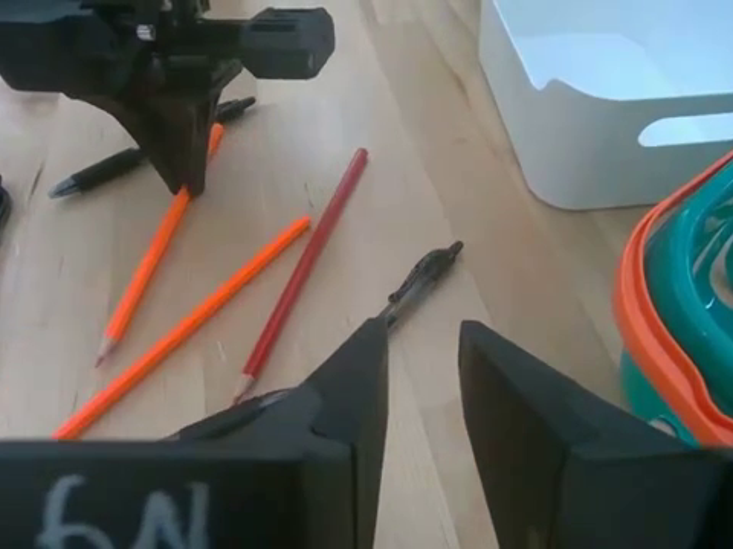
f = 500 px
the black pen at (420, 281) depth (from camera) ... 0.250 m
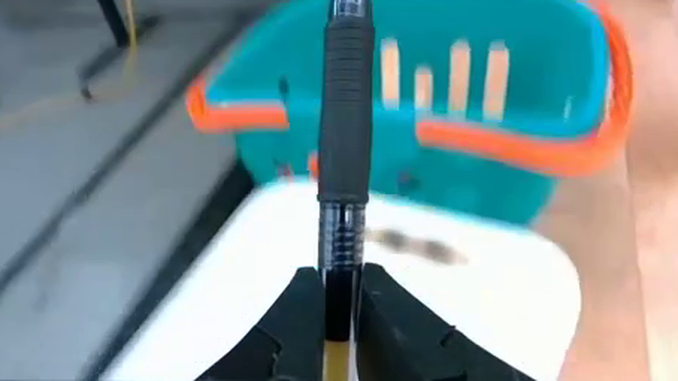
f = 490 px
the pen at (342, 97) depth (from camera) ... 0.096 m
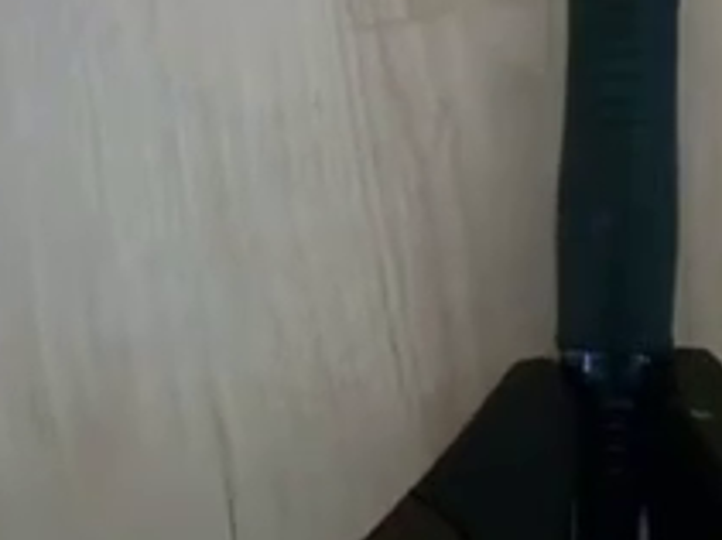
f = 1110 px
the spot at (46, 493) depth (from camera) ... 0.089 m
